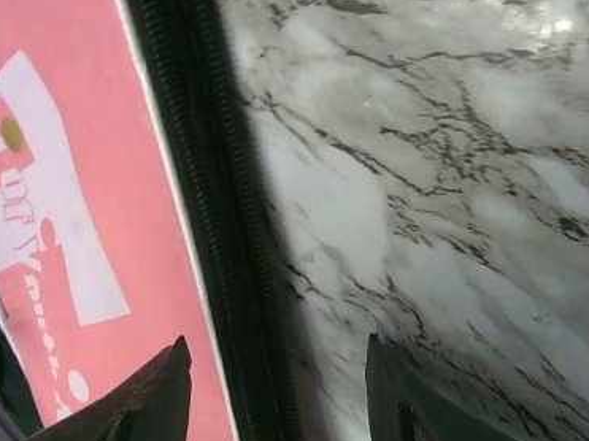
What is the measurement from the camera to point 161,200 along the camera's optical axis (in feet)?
0.524

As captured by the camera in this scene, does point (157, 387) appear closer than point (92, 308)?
Yes

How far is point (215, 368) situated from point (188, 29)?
87mm

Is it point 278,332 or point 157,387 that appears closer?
point 157,387

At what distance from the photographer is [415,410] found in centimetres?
9.6

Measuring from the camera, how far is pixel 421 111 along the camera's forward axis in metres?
0.113

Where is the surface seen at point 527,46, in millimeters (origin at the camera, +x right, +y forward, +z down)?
(35, 96, -26)

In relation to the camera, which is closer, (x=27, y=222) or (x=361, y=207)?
(x=361, y=207)

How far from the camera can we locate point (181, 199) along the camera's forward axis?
0.145 m

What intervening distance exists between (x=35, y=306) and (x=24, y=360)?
0.037m

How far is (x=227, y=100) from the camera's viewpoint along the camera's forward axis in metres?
0.146

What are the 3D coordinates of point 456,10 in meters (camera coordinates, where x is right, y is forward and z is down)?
(0.026, 0.101, -0.033)

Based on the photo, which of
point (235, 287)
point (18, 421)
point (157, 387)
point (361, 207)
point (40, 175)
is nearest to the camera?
point (157, 387)

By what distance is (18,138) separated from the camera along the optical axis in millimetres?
199

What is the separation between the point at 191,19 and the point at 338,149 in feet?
0.145

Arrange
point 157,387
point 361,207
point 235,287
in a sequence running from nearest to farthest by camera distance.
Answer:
1. point 157,387
2. point 361,207
3. point 235,287

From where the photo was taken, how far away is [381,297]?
0.458ft

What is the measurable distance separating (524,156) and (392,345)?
2.32 inches

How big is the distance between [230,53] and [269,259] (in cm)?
5.1

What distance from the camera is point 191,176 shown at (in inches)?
5.71

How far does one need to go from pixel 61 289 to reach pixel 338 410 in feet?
0.340

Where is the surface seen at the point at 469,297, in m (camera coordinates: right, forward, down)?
(0.035, 0.123, 0.015)

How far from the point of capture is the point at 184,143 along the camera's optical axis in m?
0.143
